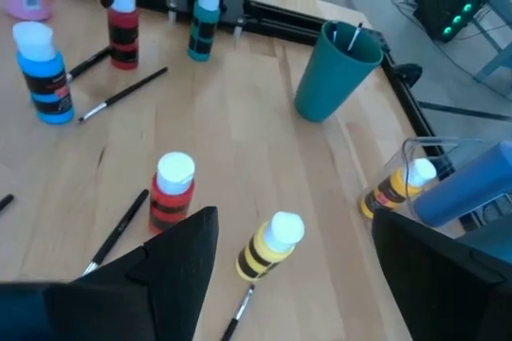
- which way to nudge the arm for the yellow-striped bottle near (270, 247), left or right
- The yellow-striped bottle near (270, 247)? left.
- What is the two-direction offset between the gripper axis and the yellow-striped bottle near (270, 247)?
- The gripper should go 1.0 centimeters to the left and 8.8 centimeters down.
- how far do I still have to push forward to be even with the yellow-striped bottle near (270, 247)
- The yellow-striped bottle near (270, 247) is 10.8 centimeters ahead.
